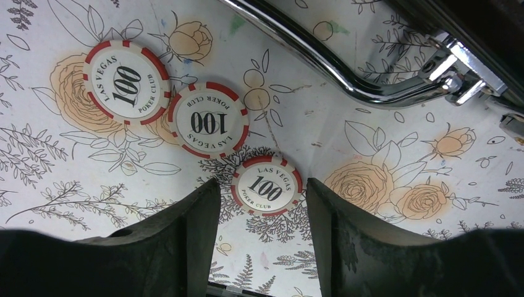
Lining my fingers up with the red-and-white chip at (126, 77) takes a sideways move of 6.3 cm to the left.
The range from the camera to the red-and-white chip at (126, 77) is 12.3 cm.
